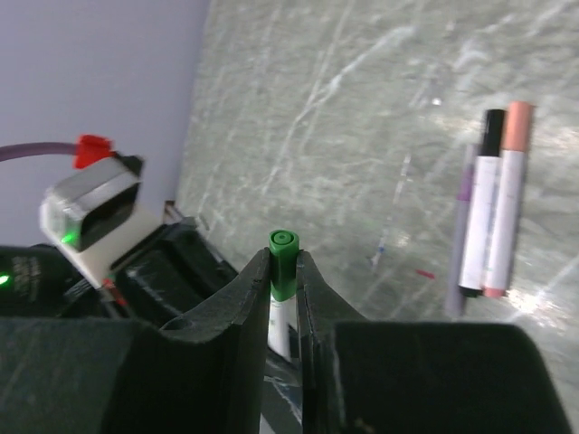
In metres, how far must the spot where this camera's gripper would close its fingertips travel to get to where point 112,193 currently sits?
0.105

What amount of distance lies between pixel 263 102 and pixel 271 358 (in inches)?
13.39

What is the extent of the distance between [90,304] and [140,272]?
86mm

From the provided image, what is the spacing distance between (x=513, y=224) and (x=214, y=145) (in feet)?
1.519

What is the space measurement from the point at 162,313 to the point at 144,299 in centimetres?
1.3

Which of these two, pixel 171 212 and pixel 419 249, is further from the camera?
pixel 171 212

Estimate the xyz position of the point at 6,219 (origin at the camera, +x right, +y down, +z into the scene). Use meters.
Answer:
(-0.484, 0.007, 0.587)

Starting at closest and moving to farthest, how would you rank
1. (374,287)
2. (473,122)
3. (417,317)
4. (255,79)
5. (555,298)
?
(555,298)
(473,122)
(417,317)
(374,287)
(255,79)

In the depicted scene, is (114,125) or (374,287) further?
(114,125)

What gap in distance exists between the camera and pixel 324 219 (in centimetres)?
36.2

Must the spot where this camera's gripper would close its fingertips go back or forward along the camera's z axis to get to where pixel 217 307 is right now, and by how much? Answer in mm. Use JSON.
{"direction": "back", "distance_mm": 63}

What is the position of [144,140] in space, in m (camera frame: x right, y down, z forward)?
(-0.287, -0.141, 0.668)

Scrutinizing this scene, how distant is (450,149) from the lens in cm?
25.7

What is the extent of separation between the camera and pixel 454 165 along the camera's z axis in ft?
0.834

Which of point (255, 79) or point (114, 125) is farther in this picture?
point (114, 125)

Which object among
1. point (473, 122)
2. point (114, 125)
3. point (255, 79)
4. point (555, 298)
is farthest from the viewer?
point (114, 125)

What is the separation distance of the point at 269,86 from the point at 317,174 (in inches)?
6.24

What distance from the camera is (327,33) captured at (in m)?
0.371

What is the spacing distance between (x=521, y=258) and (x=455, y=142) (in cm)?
9.1

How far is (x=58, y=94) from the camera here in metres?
0.572

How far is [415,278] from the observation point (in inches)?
10.84

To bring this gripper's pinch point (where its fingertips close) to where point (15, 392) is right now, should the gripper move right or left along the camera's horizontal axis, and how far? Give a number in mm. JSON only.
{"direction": "left", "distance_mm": 19}

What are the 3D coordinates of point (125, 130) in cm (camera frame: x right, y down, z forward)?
(-31.3, -15.5, 64.5)

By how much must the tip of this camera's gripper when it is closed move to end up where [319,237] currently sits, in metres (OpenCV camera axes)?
(0.029, 0.004, 0.216)

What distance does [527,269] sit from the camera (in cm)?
21.4

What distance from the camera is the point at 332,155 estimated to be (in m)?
0.356

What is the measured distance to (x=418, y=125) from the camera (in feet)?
0.916
